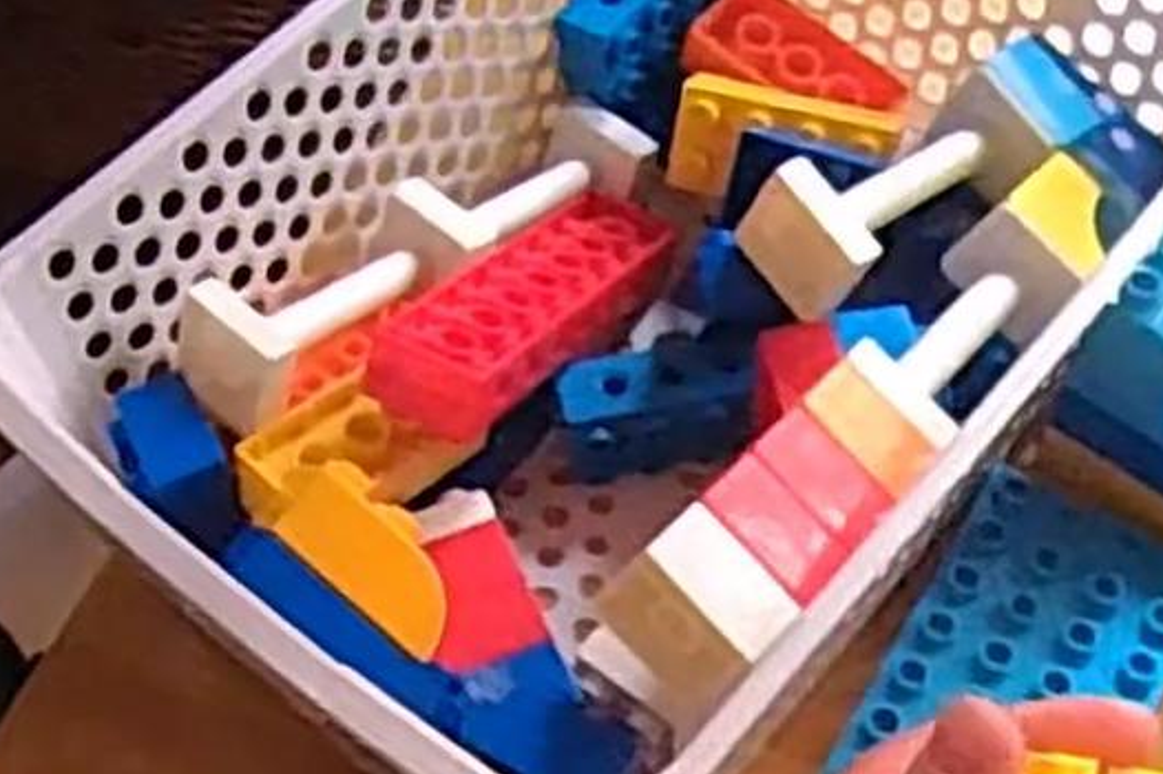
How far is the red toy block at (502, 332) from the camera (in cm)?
48.9
